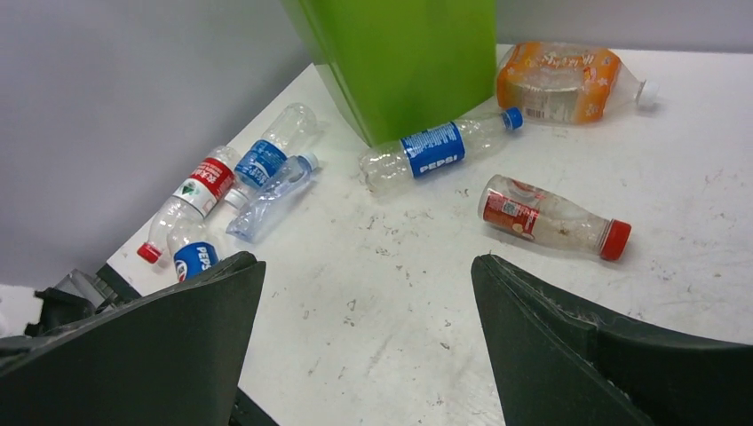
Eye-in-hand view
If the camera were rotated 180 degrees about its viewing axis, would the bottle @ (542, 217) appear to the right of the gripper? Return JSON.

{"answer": "no"}

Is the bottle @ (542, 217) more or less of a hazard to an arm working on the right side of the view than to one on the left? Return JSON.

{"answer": "more"}

